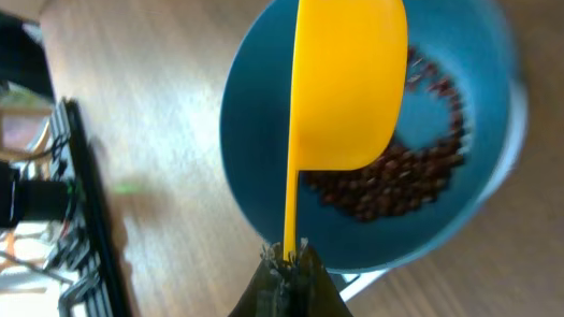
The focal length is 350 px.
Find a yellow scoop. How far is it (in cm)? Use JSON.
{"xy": [350, 32], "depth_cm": 9.6}
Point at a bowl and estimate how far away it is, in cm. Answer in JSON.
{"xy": [456, 20], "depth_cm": 18.2}
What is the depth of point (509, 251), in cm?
21.3
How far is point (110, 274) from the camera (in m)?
0.457
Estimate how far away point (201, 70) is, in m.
0.423
